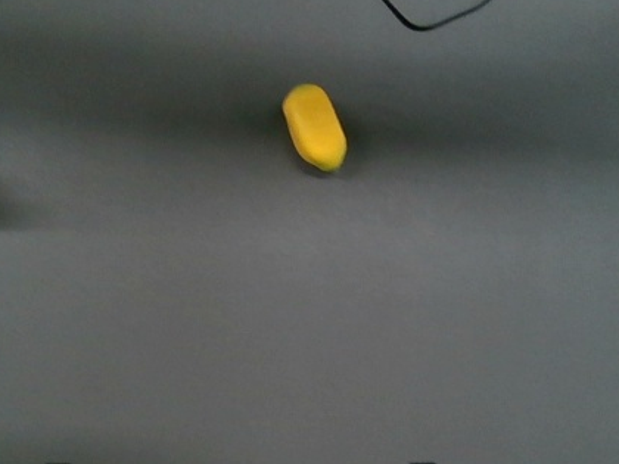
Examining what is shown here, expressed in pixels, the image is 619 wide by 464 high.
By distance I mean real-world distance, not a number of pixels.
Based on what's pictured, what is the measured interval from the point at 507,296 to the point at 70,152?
46.8 centimetres

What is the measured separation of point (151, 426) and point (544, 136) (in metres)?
0.504

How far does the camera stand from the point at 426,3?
2.036ft

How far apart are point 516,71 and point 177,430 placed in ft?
1.674

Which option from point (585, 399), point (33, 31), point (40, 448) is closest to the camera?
point (40, 448)

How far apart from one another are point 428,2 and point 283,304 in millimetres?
350

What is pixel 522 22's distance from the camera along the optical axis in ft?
2.076

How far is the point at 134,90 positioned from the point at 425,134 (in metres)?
0.299

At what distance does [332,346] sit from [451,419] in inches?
5.70

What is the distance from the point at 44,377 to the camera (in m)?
0.528

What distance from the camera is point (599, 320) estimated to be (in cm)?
61.0

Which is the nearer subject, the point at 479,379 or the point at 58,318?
the point at 58,318

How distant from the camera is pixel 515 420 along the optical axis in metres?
0.587

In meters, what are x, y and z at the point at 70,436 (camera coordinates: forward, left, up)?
(0.526, 0.234, -0.200)

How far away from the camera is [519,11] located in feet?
2.079

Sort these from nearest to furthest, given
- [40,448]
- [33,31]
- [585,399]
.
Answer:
1. [40,448]
2. [33,31]
3. [585,399]

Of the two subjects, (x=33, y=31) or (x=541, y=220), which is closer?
(x=33, y=31)

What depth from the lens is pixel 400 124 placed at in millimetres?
603

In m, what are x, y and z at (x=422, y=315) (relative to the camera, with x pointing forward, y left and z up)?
(0.585, -0.115, -0.087)

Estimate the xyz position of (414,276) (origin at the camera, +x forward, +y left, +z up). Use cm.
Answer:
(58.8, -10.7, -4.6)

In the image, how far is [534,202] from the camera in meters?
0.614

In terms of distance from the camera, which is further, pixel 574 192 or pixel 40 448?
pixel 574 192

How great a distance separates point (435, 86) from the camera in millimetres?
612
